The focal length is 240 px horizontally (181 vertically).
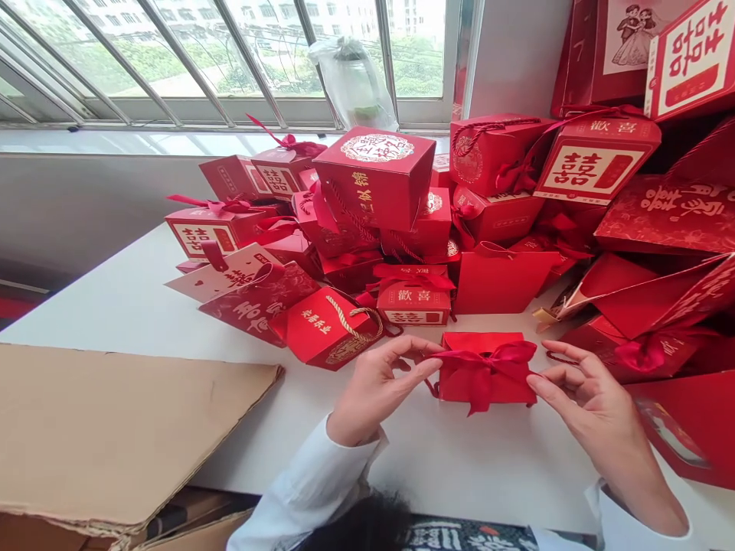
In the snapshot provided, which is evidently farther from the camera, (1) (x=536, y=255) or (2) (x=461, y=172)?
(2) (x=461, y=172)

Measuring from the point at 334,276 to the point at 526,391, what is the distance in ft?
0.99

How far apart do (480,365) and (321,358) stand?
0.18 metres

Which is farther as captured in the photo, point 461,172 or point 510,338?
point 461,172

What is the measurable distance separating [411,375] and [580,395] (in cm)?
16.4

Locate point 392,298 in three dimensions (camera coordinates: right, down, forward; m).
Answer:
(0.032, 0.038, 0.307)

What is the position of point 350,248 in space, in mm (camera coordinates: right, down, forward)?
(-21, -52, 362)

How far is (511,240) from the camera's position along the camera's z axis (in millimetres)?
341

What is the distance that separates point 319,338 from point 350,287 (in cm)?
12.6

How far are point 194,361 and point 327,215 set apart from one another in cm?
35.2

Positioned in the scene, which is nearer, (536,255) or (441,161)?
(536,255)

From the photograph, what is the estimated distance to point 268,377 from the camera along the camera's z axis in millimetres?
349

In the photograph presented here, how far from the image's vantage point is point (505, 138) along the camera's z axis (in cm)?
22.7

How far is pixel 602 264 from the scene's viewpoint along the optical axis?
0.890 feet

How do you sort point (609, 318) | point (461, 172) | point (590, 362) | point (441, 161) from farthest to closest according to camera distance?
point (441, 161) > point (461, 172) > point (609, 318) > point (590, 362)

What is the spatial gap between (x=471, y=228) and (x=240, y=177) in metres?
0.42

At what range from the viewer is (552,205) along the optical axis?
0.28 metres

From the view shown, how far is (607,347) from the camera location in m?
0.22

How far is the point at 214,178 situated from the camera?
1.676 feet

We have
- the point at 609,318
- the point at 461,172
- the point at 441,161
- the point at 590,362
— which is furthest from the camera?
the point at 441,161

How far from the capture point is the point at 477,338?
24.7 centimetres

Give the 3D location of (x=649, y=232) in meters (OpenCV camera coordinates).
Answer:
(0.319, -0.066, 0.210)

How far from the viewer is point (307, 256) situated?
416 mm
